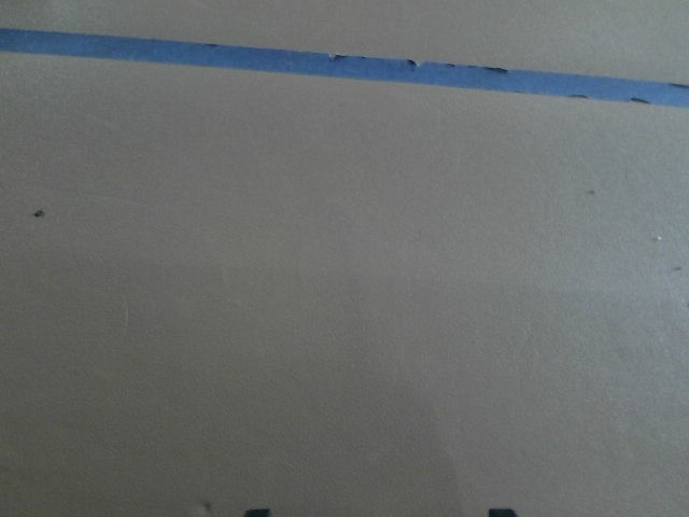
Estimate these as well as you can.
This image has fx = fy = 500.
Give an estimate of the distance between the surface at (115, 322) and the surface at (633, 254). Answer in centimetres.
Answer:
18.3 centimetres.
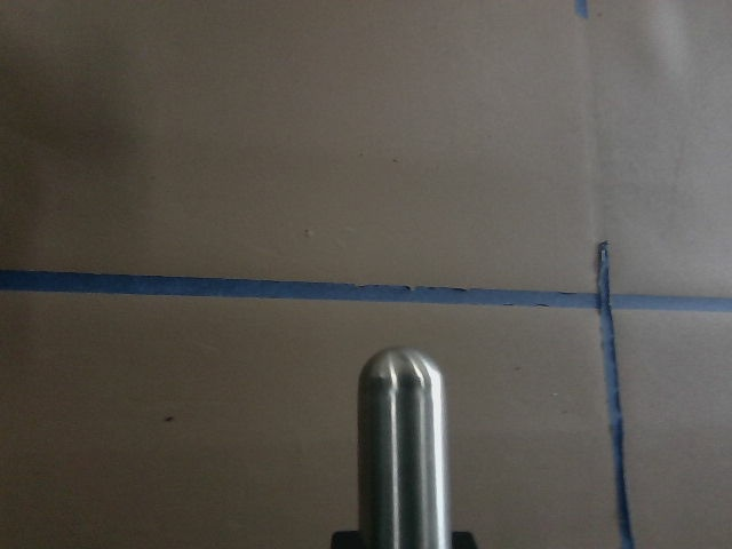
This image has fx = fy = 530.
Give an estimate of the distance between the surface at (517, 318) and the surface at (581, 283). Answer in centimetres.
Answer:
5.3 centimetres.
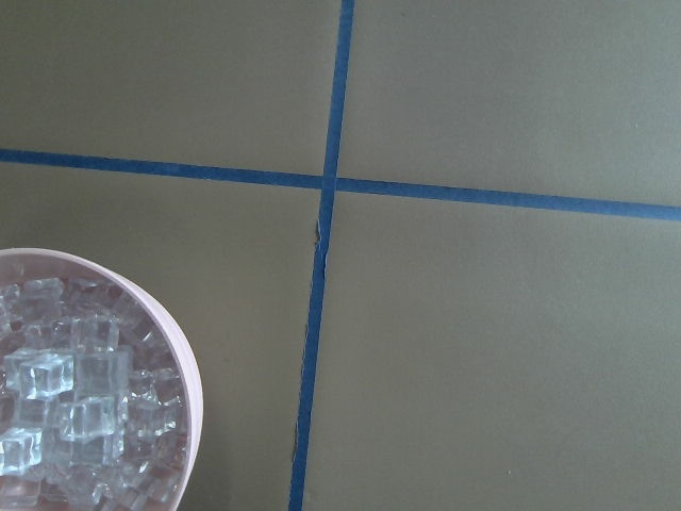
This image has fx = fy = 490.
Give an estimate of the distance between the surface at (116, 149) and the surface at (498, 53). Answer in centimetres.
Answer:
30.1 centimetres.
